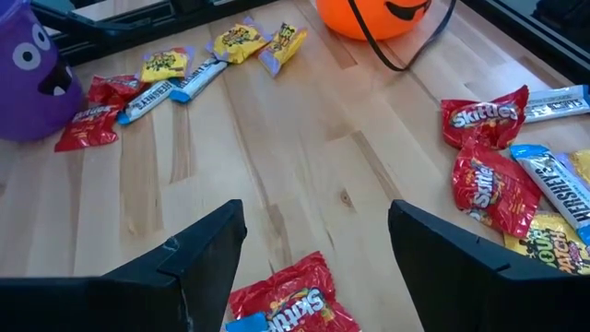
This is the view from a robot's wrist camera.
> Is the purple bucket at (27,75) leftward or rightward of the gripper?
Left
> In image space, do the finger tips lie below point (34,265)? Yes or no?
No
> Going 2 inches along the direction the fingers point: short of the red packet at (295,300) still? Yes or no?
Yes
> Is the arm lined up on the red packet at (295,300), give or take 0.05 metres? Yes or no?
No
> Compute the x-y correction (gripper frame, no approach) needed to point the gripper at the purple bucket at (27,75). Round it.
Left by 0.29 metres and up by 0.03 metres
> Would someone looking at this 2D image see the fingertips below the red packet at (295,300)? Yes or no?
No
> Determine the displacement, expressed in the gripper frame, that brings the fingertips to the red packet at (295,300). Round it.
Left by 0.01 metres, down by 0.12 metres and forward by 0.08 metres
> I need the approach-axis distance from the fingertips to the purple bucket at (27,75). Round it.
0.23 metres
